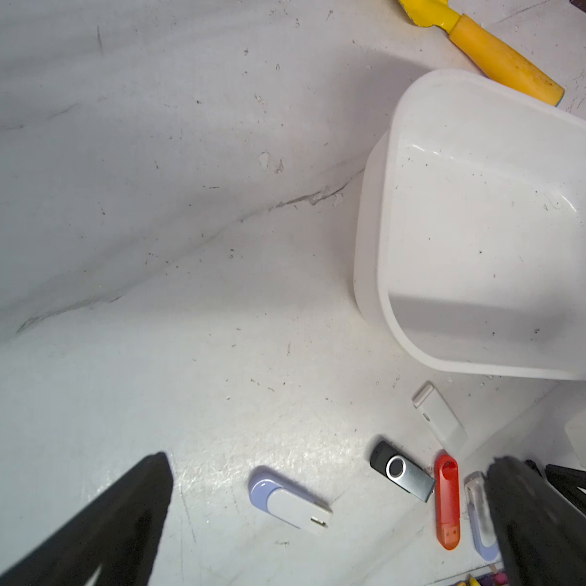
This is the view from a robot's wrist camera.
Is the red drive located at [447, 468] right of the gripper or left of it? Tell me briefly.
I'm going with right.
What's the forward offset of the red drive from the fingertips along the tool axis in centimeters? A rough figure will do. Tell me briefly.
About 11 cm, forward only.
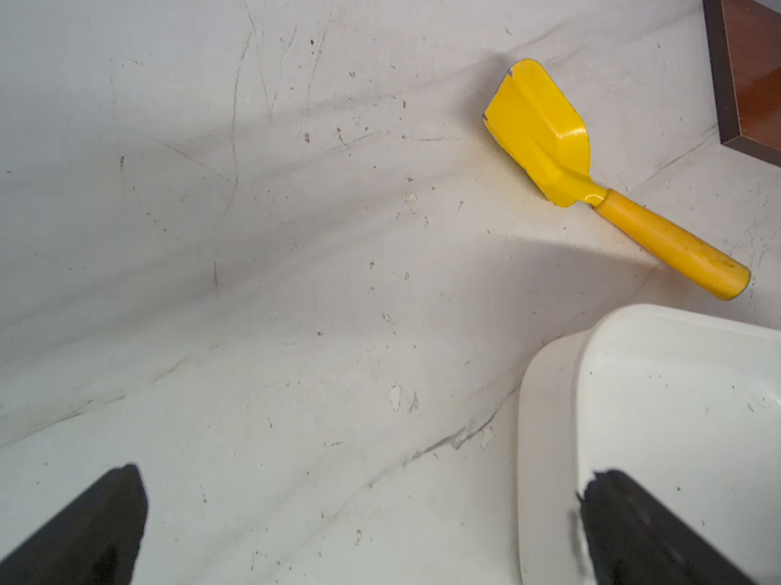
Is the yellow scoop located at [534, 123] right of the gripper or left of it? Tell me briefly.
I'm going with right.
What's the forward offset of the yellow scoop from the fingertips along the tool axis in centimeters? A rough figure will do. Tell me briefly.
About 23 cm, forward only.
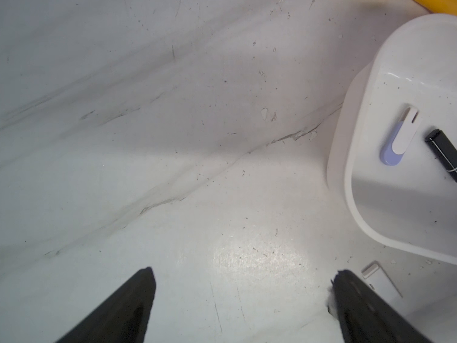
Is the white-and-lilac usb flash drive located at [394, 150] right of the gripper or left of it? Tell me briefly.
I'm going with right.
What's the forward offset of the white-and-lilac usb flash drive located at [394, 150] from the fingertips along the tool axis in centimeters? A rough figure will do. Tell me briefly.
About 13 cm, forward only.
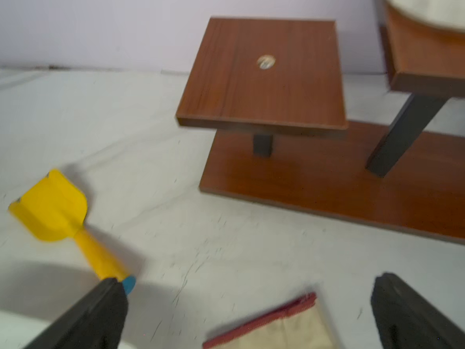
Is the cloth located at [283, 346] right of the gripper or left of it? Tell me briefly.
I'm going with right.
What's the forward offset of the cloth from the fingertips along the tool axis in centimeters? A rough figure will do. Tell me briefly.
About 9 cm, forward only.
